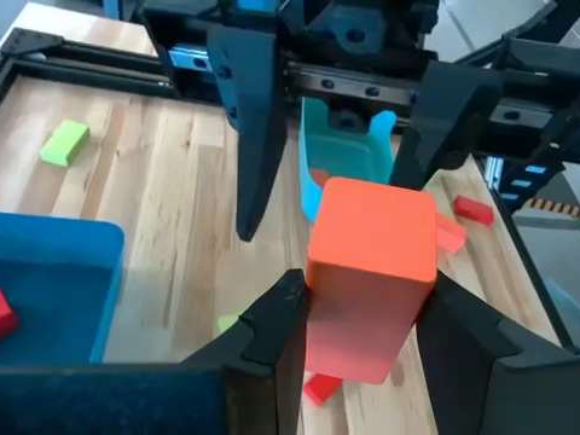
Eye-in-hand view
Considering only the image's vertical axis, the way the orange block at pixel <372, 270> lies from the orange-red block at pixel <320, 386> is up.
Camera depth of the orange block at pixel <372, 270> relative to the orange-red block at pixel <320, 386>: closer.
